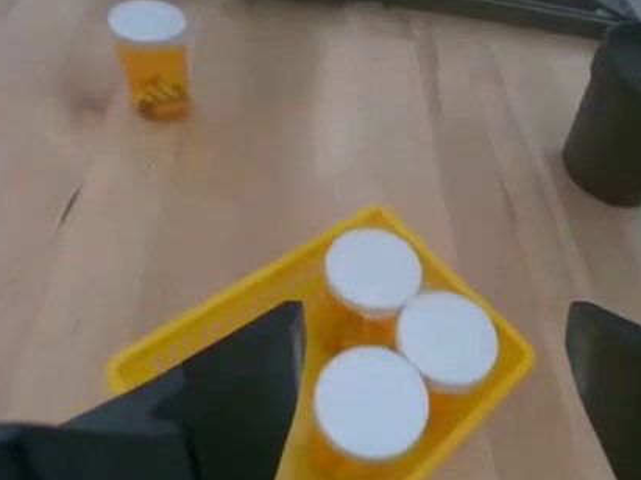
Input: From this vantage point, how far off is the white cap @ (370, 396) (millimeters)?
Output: 201 millimeters
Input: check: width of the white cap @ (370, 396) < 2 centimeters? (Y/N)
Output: N
